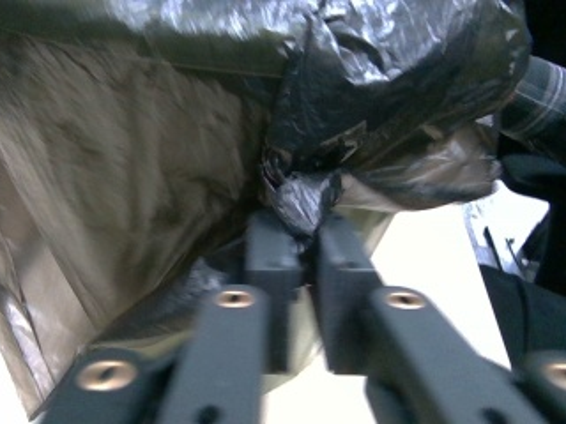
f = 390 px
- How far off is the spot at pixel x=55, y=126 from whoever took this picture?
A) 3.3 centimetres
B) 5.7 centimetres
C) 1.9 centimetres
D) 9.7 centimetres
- D
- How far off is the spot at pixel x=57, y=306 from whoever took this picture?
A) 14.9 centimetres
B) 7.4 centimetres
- A
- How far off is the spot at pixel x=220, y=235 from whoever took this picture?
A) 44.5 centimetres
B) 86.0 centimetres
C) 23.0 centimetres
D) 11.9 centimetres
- D
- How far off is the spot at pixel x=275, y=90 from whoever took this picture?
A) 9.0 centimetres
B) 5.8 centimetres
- A
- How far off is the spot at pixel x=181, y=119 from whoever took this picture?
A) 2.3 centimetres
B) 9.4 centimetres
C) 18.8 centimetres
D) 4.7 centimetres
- B
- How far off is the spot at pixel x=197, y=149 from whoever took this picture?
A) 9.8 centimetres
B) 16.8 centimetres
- A
